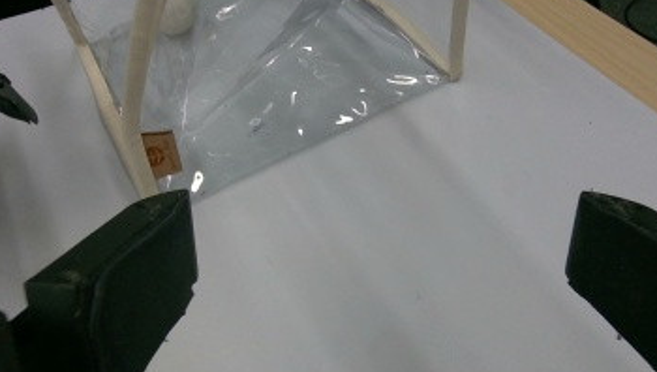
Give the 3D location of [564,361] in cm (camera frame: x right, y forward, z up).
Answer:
(12.3, 20.7, -9.2)

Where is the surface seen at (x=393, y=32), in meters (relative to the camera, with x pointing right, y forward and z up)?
(0.057, 0.355, 0.135)

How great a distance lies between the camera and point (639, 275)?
7.2 centimetres

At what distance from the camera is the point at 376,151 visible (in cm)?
28.7

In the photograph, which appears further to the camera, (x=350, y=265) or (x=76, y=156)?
(x=76, y=156)

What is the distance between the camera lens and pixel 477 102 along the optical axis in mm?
306

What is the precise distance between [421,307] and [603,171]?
160 millimetres

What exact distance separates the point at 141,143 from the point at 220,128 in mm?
76

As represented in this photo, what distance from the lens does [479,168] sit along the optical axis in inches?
10.80

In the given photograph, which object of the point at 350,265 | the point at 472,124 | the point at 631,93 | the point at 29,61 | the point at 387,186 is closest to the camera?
the point at 350,265

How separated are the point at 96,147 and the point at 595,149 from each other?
0.36m

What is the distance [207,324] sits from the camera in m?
0.23

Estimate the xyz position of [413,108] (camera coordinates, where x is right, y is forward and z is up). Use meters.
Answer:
(0.065, 0.307, 0.059)

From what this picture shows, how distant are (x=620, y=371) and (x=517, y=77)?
0.705 ft

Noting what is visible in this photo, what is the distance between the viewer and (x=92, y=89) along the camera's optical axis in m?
0.33

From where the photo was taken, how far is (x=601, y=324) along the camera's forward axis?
8.47 inches

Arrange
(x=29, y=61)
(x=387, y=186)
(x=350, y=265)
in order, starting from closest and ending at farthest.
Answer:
(x=350, y=265) → (x=387, y=186) → (x=29, y=61)

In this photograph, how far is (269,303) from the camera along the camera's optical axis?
0.23 meters

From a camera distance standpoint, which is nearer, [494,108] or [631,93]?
[494,108]

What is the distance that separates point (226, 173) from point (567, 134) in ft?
0.80

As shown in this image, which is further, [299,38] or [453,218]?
[299,38]

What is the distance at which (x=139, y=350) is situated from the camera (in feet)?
0.22
